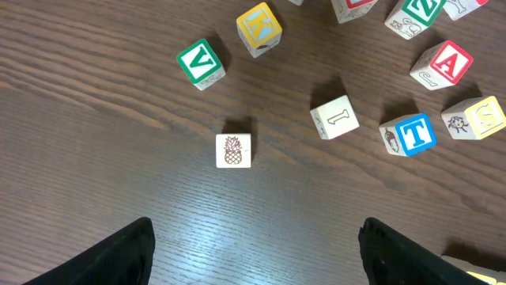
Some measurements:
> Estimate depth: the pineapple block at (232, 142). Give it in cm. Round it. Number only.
22
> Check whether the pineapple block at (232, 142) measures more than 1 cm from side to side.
Yes.
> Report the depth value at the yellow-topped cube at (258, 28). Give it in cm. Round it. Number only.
22
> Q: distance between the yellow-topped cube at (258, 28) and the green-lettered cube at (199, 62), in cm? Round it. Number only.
6
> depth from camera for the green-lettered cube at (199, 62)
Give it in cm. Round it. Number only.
22
